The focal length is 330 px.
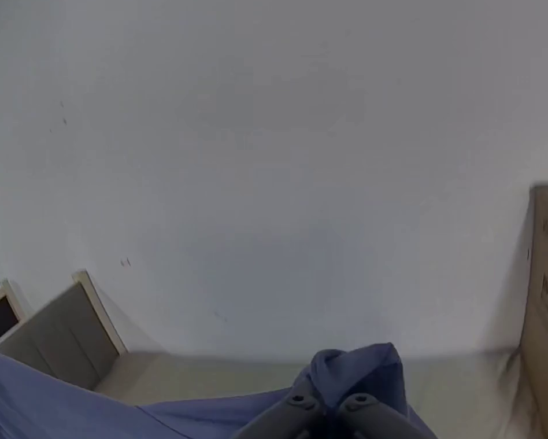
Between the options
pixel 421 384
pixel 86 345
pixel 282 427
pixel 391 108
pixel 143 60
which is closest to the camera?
pixel 282 427

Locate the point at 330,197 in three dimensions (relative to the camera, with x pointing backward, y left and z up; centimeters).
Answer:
(-79.0, -13.7, 5.4)

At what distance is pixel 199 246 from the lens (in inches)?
38.25

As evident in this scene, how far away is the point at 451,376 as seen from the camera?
72.8 centimetres

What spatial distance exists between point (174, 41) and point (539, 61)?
34.93 inches

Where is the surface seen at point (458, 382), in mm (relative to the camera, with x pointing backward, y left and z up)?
(-704, -477, -431)

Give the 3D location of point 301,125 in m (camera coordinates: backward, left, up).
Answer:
(-0.755, -0.060, 0.221)

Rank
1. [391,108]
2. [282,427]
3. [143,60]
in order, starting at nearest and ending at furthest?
[282,427]
[391,108]
[143,60]

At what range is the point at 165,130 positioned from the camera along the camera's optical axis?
880 mm

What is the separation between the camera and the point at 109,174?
1.00m

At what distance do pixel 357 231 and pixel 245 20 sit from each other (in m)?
0.59

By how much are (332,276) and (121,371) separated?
3.056 feet

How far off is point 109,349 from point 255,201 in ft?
3.07

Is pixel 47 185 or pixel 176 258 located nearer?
pixel 176 258

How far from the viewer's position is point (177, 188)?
0.93 metres

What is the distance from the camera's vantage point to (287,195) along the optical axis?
32.50 inches

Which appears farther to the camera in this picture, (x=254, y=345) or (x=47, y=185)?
(x=47, y=185)

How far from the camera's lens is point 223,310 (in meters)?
1.03

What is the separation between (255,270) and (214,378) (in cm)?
40.2

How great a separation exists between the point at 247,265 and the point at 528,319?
2.638 ft

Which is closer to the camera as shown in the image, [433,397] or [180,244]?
[433,397]

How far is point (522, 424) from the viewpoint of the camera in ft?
1.64

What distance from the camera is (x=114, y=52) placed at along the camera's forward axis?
33.62 inches
